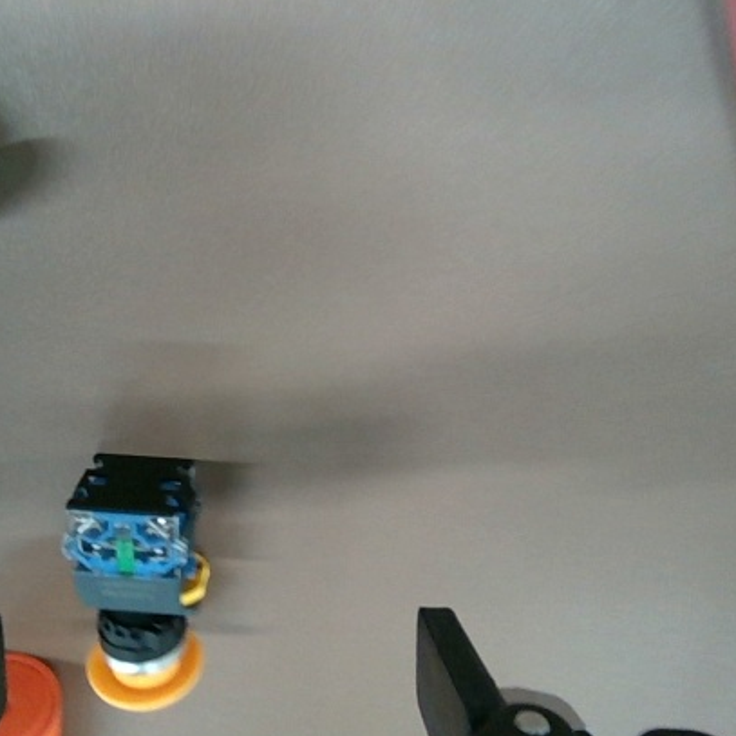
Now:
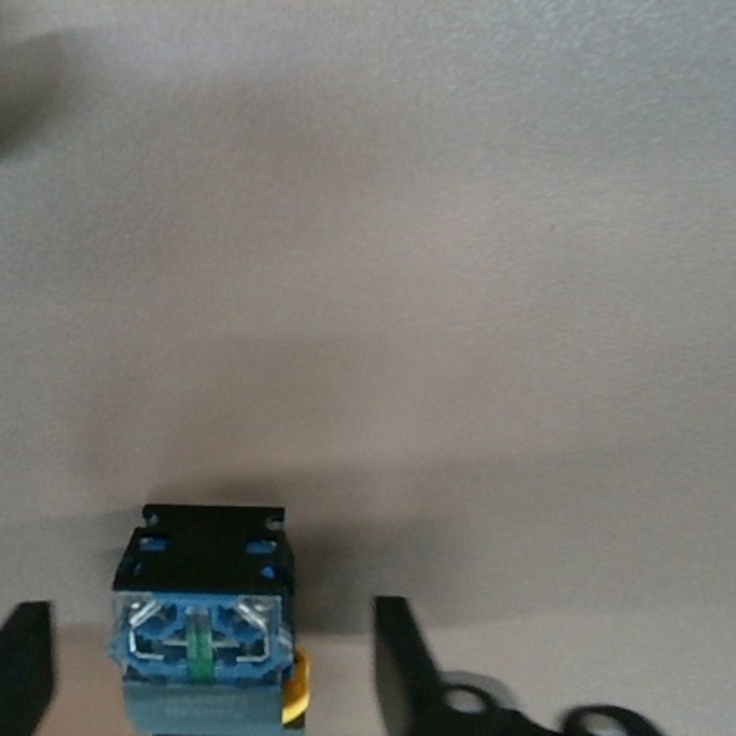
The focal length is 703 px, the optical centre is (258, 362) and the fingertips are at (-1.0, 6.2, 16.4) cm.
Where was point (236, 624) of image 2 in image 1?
[148, 535]
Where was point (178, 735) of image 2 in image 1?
[111, 609]
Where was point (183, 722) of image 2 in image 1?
[114, 601]
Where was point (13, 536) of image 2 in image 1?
[4, 470]
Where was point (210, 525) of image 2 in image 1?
[137, 469]
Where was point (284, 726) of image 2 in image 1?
[184, 607]
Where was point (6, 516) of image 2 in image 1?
out of view
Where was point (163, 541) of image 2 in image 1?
[104, 479]
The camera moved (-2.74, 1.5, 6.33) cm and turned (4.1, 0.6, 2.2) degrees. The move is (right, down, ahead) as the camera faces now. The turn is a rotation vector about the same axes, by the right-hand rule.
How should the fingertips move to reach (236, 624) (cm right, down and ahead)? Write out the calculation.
Match in image 1: (148, 535)
Lens distortion: small
Without the rotation = (148, 535) rotated by (-4.1, -0.6, -2.2) degrees = (146, 594)
Shift in x = 146 - 236 = -90 px
Pixels from centre = 146 - 258 = -112 px
Depth = (focal length * move right - pixels from centre * move ahead) / shift = (703 * (-2.74) - (-112) * 6.33) / (-90) = (-1926.22 - (-708.96)) / (-90) = -1217.26 / (-90) = 13.5 cm
Right of the camera = (x - centre x) * depth / focal length = (236 - 258) * 13.5 / 703 = -0.4 cm
Down from the camera = (y - centre y) * depth / focal length = (624 - 362) * 13.5 / 703 = 5.0 cm
Offset = (right, down, depth) - fingertips = (-0.4, 5.0, 13.5) - (-1.0, 6.2, 16.4) = (0.6, -1.2, -2.9) cm
Is that point where the fingertips would close? maybe
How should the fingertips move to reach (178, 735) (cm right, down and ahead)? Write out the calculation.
Match in image 1: (111, 609)
Lens distortion: small
Without the rotation = (111, 609) rotated by (-4.1, -0.6, -2.2) degrees = (110, 674)
Shift in x = 110 - 178 = -68 px
Pixels from centre = 110 - 258 = -148 px
Depth = (focal length * move right - pixels from centre * move ahead) / shift = (703 * (-2.74) - (-148) * 6.33) / (-68) = (-1926.22 - (-936.84)) / (-68) = -989.38 / (-68) = 14.5 cm
Right of the camera = (x - centre x) * depth / focal length = (178 - 258) * 14.5 / 703 = -1.7 cm
Down from the camera = (y - centre y) * depth / focal length = (735 - 362) * 14.5 / 703 = 7.7 cm
Offset = (right, down, depth) - fingertips = (-1.7, 7.7, 14.5) - (-1.0, 6.2, 16.4) = (-0.7, 1.5, -1.9) cm
Is that point where the fingertips would close? maybe
